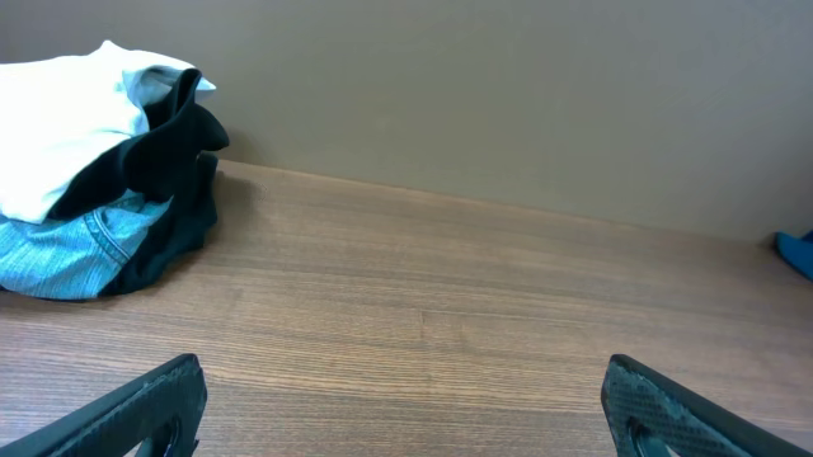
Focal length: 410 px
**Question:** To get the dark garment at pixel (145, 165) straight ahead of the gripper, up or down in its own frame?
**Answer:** Down

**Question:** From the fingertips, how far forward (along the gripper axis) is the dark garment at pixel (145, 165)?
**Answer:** 27.4 cm

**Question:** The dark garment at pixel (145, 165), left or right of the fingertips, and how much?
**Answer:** Left: 22.9 cm

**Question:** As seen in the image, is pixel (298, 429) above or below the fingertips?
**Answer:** Below

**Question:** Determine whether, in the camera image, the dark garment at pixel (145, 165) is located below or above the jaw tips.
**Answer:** Above

